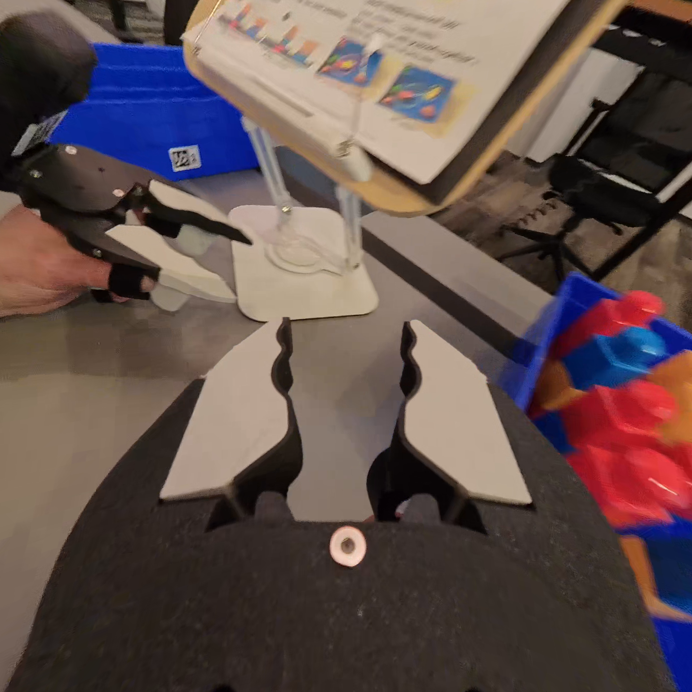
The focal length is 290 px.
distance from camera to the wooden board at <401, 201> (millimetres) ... 204
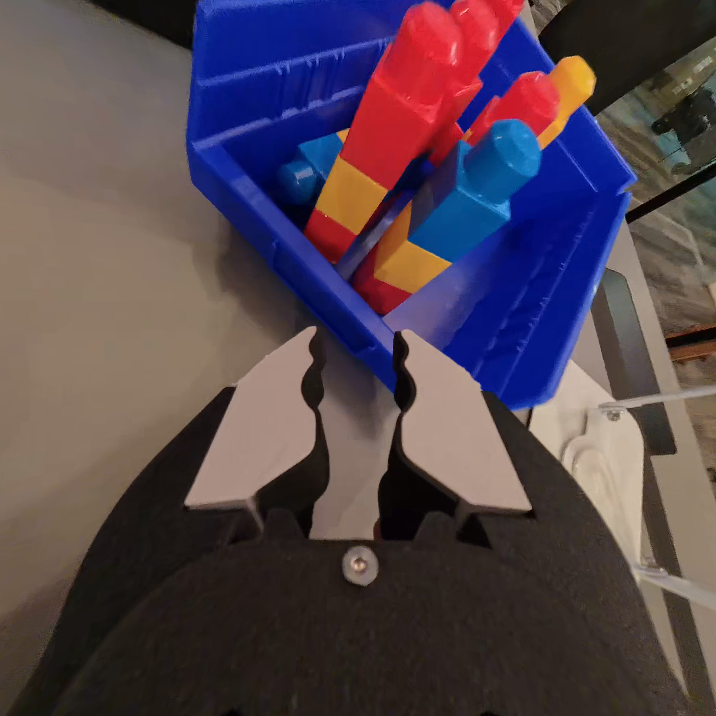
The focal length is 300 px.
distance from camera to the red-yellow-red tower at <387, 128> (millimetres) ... 134
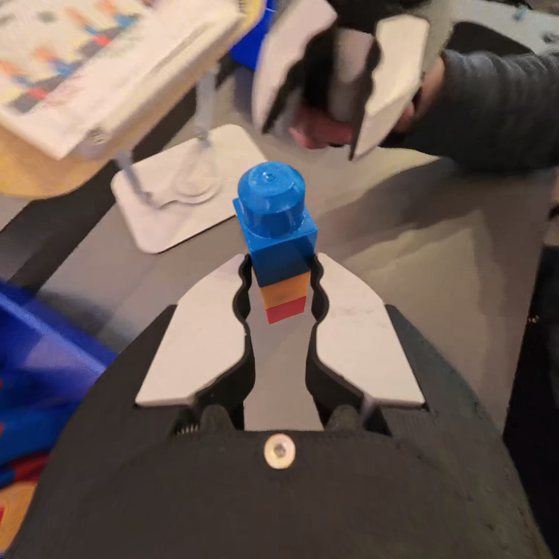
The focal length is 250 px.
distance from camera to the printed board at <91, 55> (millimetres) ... 189
